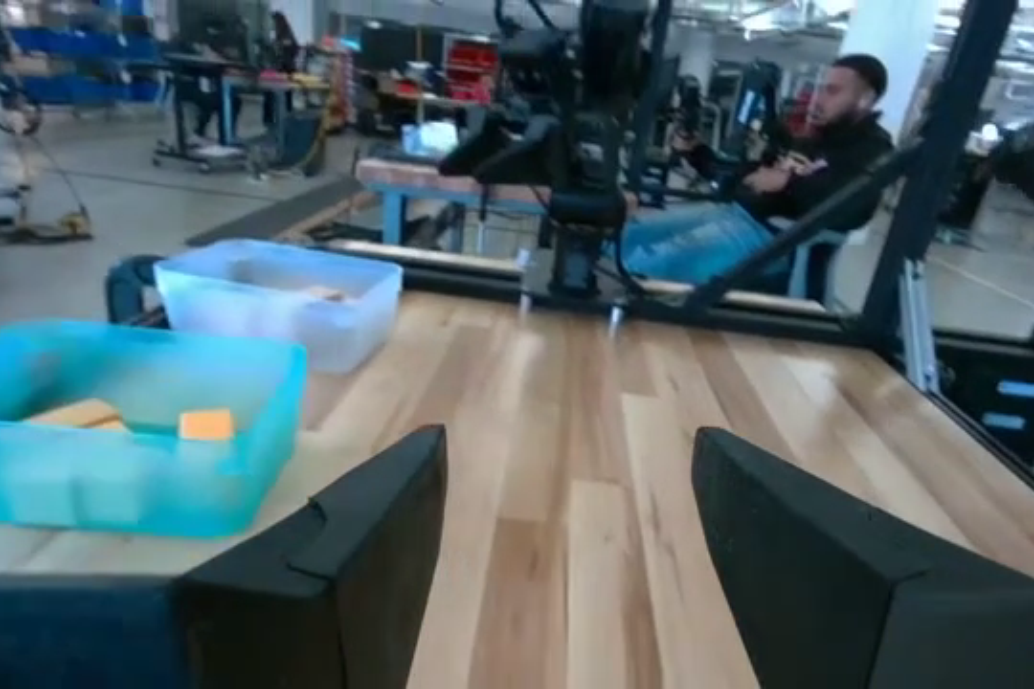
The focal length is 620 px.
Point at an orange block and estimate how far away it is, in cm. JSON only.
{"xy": [207, 423], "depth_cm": 37.5}
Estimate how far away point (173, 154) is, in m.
4.883
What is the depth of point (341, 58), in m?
4.268
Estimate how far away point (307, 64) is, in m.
4.313
